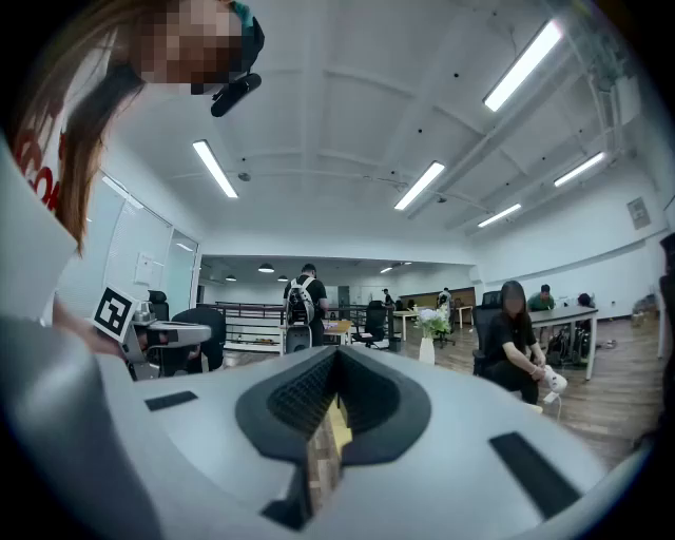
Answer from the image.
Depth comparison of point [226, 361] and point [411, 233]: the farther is point [411, 233].
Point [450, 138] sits 1.86 m from the camera.
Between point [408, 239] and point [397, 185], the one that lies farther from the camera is point [408, 239].
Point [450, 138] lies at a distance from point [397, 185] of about 1.26 m.
